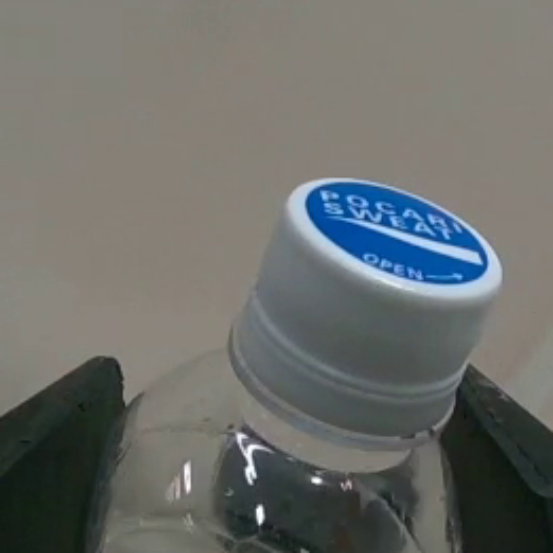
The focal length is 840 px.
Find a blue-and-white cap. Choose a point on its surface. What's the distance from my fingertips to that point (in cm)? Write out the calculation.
Where the fingertips would meet: pixel (278, 380), depth ≈ 14.9 cm
Blue-and-white cap: pixel (361, 323), depth ≈ 10.0 cm
Forward = object depth - fingertip depth = 10.0 - 14.9 = -4.9 cm
Right of the fingertips ≈ 1.2 cm
Down from the fingertips ≈ -1.3 cm
Total distance = √(forward² + right² + down²) = √((-4.9)² + 1.2² + (-1.3)²) = 5.2 cm
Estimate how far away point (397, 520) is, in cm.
12.1
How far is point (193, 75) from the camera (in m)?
0.533
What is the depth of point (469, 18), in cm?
53.9
